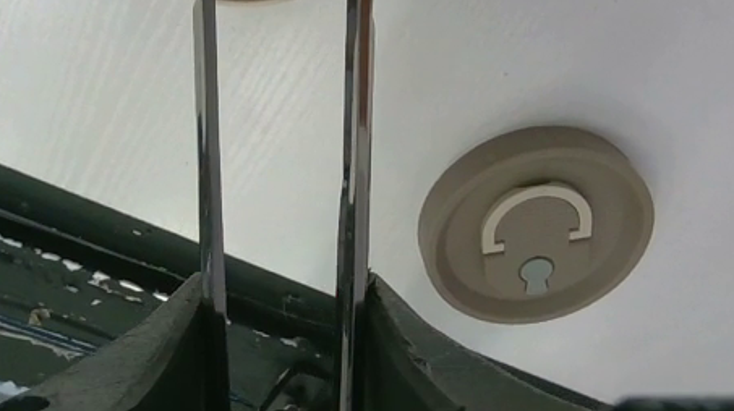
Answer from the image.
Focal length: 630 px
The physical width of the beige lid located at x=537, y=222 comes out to 0.11 m.
